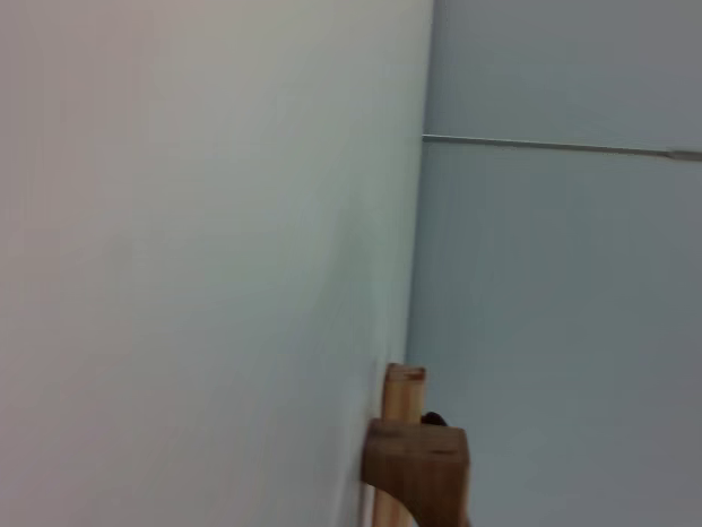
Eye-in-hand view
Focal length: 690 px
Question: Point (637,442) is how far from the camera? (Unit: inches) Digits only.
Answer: 19.8

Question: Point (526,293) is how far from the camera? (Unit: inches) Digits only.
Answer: 19.0

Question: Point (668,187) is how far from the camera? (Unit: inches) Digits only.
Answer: 17.5

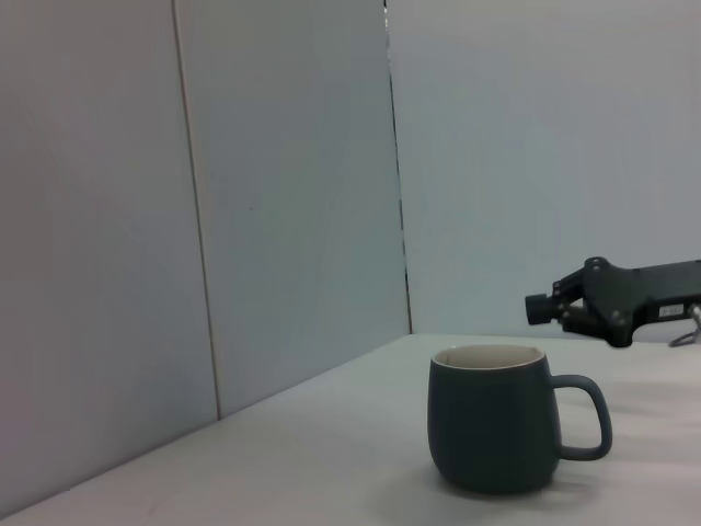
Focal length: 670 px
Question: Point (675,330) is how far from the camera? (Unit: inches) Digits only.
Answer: 31.7

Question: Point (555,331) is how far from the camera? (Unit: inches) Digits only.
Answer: 35.0

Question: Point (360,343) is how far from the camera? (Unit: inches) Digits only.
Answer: 35.4

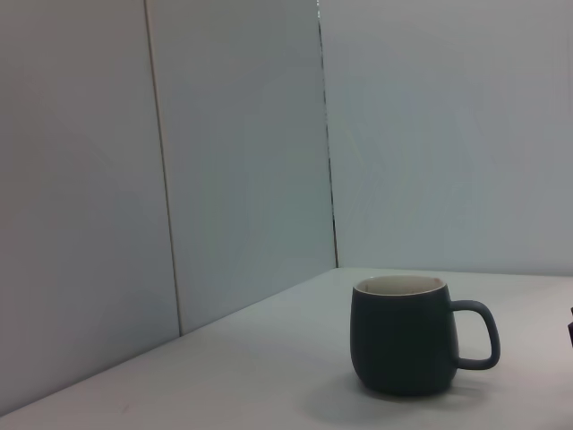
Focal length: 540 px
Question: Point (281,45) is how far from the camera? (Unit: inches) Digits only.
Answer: 33.9

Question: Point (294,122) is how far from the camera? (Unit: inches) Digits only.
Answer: 35.2

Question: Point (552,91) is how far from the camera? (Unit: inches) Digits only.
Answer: 30.1

